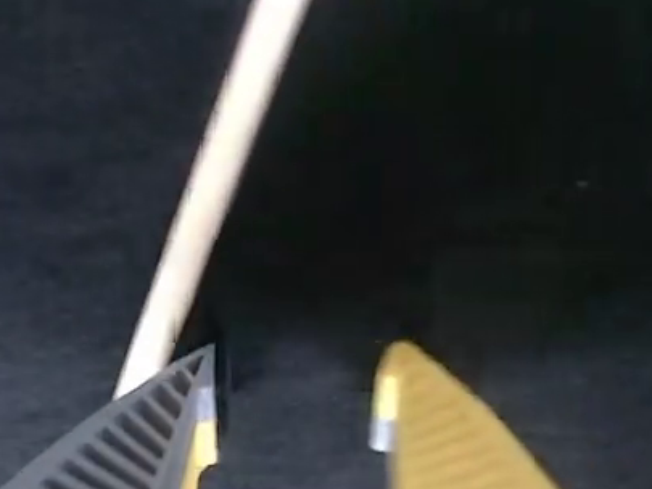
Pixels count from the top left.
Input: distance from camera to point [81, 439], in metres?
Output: 0.099 m
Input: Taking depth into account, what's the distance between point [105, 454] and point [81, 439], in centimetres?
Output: 0.4 cm
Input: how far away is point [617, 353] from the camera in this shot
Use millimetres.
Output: 135 mm
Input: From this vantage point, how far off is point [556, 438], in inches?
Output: 5.6 in
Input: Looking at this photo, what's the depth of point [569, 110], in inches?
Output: 4.6 in
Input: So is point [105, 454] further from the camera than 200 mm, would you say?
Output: no
